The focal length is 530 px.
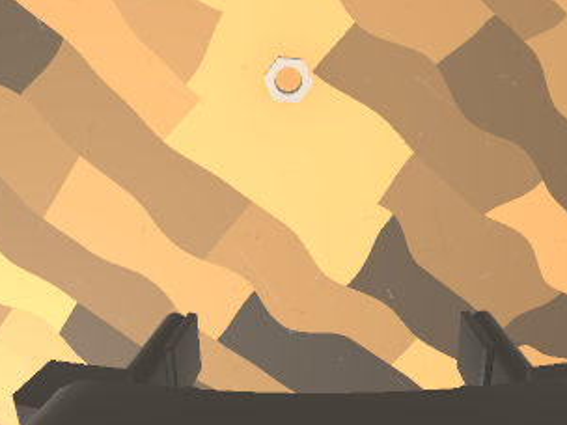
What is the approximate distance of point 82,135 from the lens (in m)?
0.206

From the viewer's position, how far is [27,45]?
19.2 cm

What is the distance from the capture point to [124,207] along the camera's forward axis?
0.217 metres

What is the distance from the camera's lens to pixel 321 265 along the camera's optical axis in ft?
0.743

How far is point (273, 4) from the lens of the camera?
188 millimetres

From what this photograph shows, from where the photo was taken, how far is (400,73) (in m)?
0.197

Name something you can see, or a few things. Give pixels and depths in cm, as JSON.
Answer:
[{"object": "nut", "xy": [293, 94], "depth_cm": 19.2}]

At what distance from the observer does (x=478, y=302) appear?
23.5 cm

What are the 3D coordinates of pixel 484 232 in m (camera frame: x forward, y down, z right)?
(0.222, 0.010, 0.088)

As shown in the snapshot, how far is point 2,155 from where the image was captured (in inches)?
8.22
